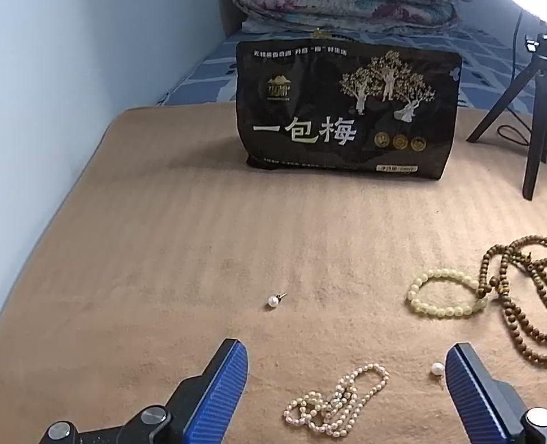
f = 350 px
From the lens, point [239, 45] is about 33.0 centimetres away.
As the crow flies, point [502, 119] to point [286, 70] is 38.7 centimetres.
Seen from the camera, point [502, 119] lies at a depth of 47.2 centimetres.
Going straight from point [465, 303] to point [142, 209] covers 33.7 centimetres.
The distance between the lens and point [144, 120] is 51.8 centimetres.
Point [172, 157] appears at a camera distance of 44.4 centimetres.
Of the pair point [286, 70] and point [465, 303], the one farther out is point [286, 70].
